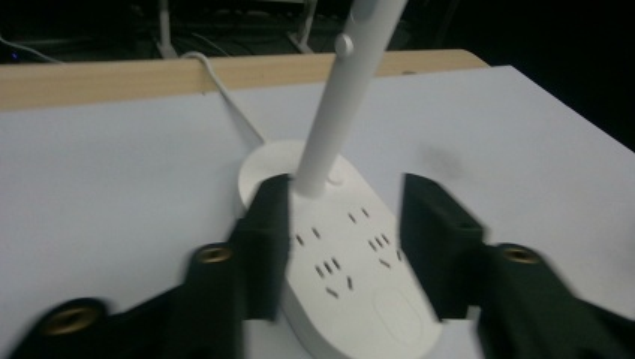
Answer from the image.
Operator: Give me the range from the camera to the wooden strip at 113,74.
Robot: 13.0 inches.
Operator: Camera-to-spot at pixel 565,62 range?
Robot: 35.5 inches.
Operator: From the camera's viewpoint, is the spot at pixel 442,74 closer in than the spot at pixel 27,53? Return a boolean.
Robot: True
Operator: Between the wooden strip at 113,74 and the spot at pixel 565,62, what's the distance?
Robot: 42.9 inches.
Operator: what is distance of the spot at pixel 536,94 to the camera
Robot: 21.7 inches.
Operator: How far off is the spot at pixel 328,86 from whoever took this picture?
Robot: 6.8 inches.
